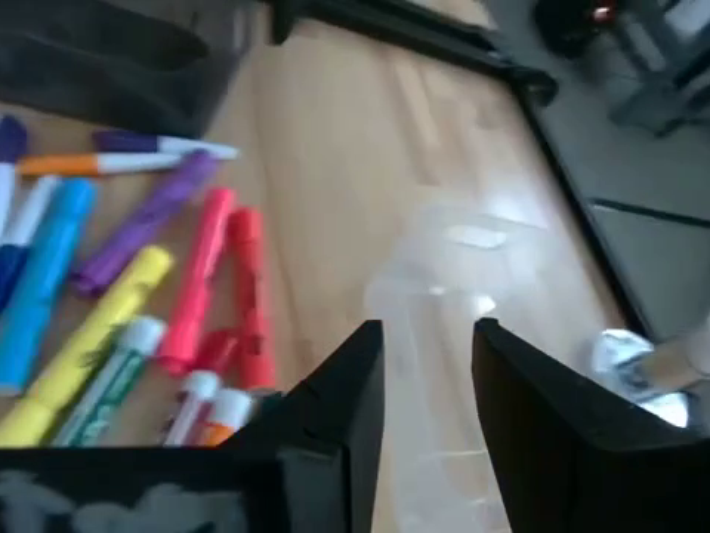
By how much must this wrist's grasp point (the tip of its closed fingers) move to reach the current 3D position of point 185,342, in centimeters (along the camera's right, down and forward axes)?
(-10.5, 2.2, 14.6)

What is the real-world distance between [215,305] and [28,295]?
8.9 centimetres

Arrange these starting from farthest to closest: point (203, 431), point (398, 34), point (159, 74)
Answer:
point (398, 34)
point (159, 74)
point (203, 431)

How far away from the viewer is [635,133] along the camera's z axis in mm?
3110

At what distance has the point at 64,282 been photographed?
10.16 inches

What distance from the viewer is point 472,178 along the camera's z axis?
47.4cm

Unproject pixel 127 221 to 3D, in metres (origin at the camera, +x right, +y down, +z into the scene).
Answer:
(-0.125, -0.025, 0.276)

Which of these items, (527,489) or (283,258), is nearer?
(527,489)

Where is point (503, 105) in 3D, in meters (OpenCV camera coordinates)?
(0.186, -0.201, 0.586)

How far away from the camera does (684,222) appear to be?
8.976 ft

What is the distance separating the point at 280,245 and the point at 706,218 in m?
3.488

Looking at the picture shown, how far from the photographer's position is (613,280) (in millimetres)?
475

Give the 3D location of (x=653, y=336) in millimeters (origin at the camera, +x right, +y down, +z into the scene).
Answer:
(286, 68, 440)

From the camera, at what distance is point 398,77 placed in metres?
0.509

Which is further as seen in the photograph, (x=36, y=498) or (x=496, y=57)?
(x=496, y=57)

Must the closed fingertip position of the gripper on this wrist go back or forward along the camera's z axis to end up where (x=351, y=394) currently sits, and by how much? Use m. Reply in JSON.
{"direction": "back", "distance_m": 0.038}

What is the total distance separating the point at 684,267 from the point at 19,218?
115.36 inches

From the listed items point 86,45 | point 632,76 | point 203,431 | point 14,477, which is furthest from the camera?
point 632,76

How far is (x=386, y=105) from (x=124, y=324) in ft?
1.069

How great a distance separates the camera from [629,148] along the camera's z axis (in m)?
2.939

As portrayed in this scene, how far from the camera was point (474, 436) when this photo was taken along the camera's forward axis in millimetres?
320

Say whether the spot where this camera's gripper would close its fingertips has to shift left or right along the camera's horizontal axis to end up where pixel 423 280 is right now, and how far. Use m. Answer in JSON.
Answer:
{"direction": "right", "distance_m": 0.035}

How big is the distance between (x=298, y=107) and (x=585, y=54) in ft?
11.983

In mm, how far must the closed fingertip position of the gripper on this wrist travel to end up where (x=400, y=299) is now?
245

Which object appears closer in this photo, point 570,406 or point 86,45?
point 570,406

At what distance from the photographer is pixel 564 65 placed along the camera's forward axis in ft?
10.322

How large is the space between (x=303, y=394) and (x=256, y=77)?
1.271 feet
